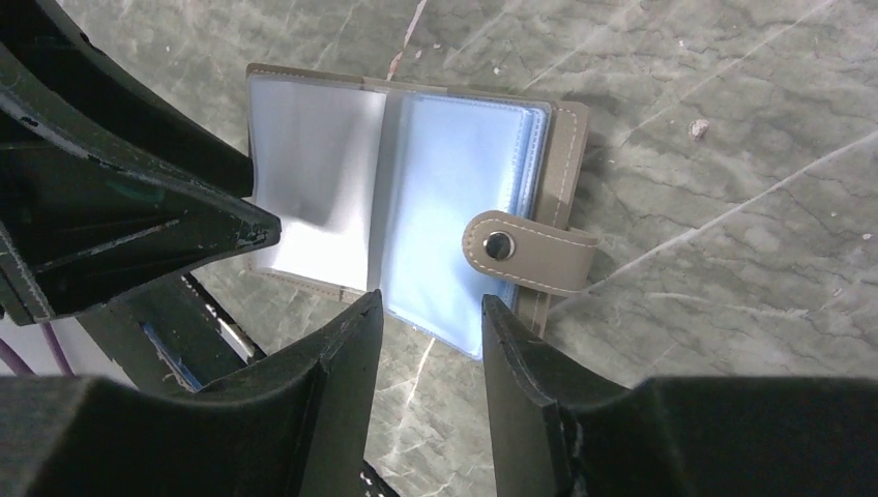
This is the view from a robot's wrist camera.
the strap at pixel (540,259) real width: 20 mm
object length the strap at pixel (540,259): 41 mm
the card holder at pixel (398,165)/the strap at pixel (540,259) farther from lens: the card holder
